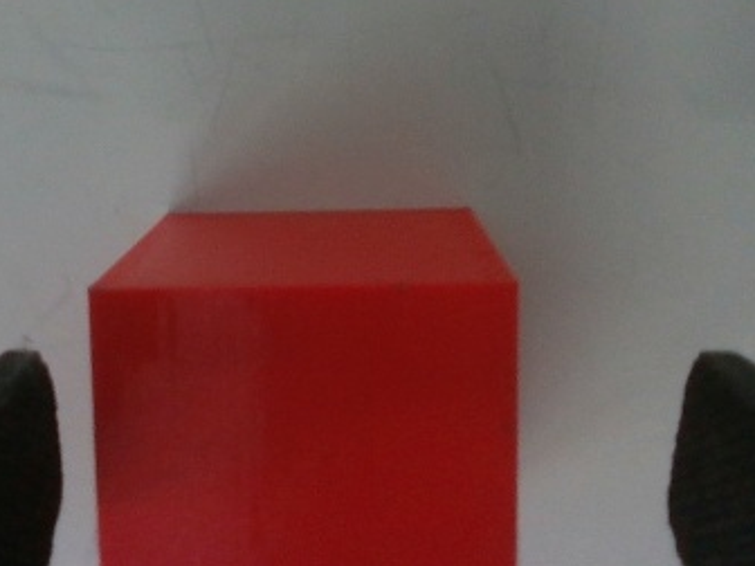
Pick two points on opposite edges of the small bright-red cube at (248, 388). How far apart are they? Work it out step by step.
Actual span: about 4.9 cm
Edge pixels: (93, 388), (517, 388)
Span in the image = 517 - 93 = 424 px
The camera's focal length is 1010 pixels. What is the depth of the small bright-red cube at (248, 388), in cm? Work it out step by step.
Depth = focal length * actual span / span in the image = 1010 * 4.9 / 424 = 11.7 cm
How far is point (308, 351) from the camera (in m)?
0.115
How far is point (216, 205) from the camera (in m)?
0.168
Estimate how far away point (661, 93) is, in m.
0.165
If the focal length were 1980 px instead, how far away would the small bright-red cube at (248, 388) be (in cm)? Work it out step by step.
Depth = focal length * actual span / span in the image = 1980 * 4.9 / 424 = 22.9 cm
